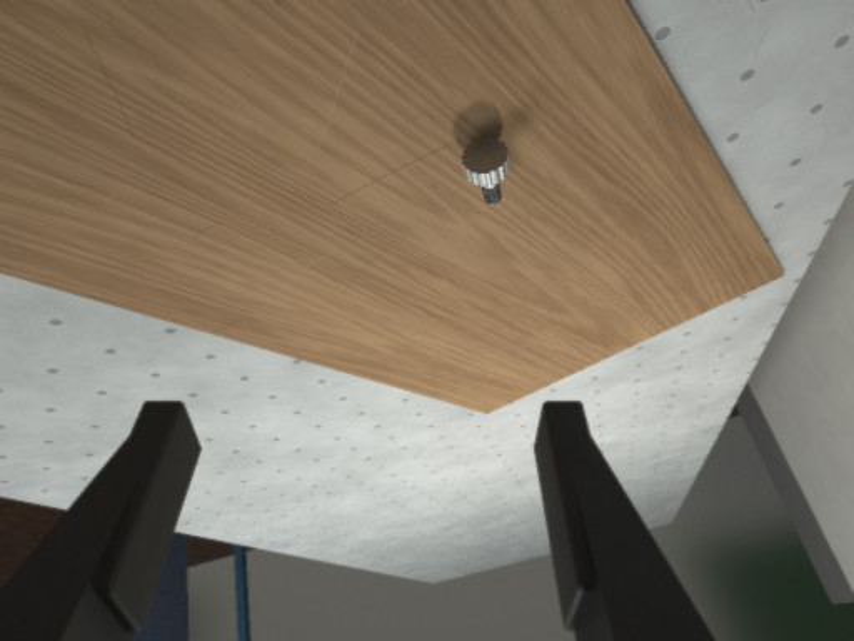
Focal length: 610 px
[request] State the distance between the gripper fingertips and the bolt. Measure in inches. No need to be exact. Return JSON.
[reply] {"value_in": 6}
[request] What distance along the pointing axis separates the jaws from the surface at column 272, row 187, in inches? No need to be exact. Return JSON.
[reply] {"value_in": 6}
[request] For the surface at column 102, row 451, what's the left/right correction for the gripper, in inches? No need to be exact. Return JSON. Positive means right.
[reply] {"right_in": -9}
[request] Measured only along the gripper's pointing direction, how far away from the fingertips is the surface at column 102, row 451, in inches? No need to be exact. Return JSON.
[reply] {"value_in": 8}
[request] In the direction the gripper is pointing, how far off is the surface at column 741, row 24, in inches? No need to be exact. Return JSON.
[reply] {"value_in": 7}
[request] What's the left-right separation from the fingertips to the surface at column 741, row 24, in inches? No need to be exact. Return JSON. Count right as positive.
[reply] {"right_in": 5}
